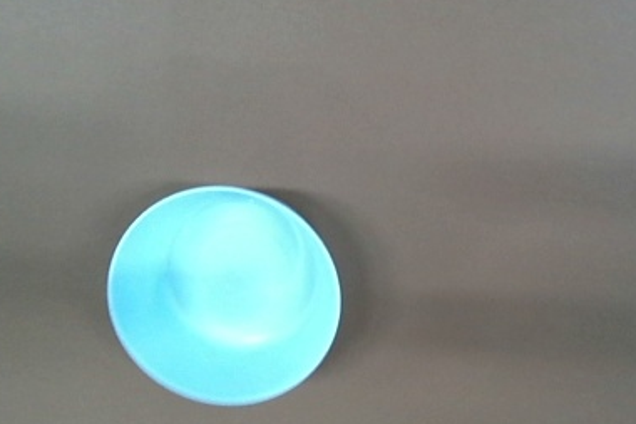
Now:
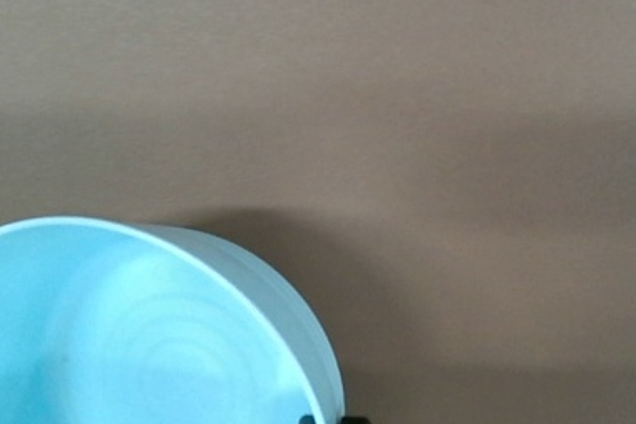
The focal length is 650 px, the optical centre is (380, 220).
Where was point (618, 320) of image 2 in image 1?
[458, 263]
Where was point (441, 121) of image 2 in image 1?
[373, 157]
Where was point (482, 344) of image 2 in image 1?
[389, 273]
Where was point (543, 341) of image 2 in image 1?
[420, 272]
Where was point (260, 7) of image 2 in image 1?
[284, 94]
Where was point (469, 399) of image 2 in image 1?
[381, 303]
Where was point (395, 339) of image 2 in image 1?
[343, 268]
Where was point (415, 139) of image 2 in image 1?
[359, 165]
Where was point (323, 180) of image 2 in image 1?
[311, 183]
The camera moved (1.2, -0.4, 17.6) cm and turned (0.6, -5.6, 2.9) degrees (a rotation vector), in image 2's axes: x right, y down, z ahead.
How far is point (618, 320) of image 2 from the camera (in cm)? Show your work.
In image 1: (458, 263)
Lens distortion: small
Without the rotation = (458, 263) rotated by (-0.6, 5.6, -2.9) degrees = (526, 265)
Disparity in x = 526 - 618 = -92 px
Pixels from centre = 526 - 380 = 146 px
Depth = (focal length × move right - pixels from centre × move ahead) / disparity = (650 × 1.2 - 146 × 17.6) / (-92) = (780 - 2569.6) / (-92) = -1789.6 / (-92) = 19.5 cm
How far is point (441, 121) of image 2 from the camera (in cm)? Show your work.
In image 1: (373, 157)
Lens distortion: small
Without the rotation = (373, 157) rotated by (-0.6, 5.6, -2.9) degrees = (434, 162)
Disparity in y = 162 - 121 = 41 px
Pixels from centre = 162 - 220 = -58 px
Depth = (focal length × move down - pixels from centre × move ahead) / disparity = (650 × (-0.4) - (-58) × 17.6) / 41 = (-260 - (-1020.8)) / 41 = 760.8 / 41 = 18.6 cm
